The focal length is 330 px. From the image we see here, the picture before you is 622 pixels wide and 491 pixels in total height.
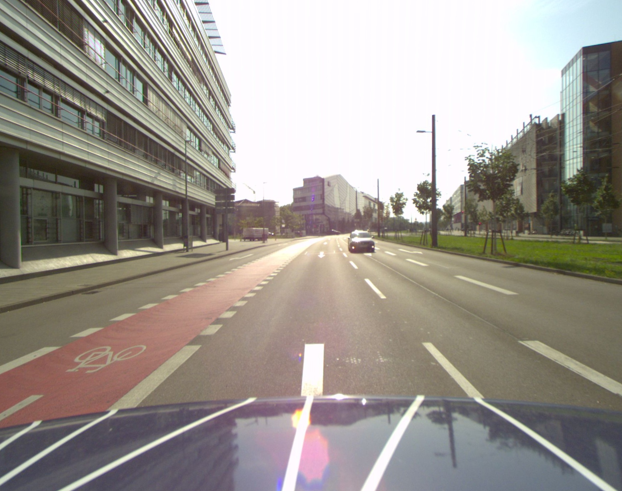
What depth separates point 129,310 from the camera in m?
7.67

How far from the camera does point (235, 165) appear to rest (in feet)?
169

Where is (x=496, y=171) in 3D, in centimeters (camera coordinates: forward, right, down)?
(1570, 900, -360)

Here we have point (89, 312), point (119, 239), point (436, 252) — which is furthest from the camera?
point (436, 252)

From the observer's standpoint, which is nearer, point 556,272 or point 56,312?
point 56,312

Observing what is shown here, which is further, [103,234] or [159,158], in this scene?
[159,158]

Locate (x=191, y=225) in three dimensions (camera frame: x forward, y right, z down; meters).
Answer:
(31.60, -11.58, -1.97)

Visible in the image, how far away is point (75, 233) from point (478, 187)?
19320 mm

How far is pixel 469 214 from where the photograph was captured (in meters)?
48.8

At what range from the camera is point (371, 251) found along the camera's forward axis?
23.2 metres

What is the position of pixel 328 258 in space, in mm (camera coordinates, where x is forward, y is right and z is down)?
(19288, 1000, 737)

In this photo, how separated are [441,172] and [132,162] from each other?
19951 mm

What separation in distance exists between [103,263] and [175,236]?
11.9 metres

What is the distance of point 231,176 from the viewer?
4744cm

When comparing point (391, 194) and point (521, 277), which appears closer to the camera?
point (521, 277)

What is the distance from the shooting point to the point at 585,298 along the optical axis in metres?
7.19

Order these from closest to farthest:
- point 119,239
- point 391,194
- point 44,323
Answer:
1. point 44,323
2. point 119,239
3. point 391,194

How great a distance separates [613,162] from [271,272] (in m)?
60.8

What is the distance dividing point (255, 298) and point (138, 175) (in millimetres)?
13535

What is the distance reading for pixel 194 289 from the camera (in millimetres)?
10273

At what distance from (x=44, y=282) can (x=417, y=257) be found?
16.4m

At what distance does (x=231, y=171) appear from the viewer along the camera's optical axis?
47347 millimetres

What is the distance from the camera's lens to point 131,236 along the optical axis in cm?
1952
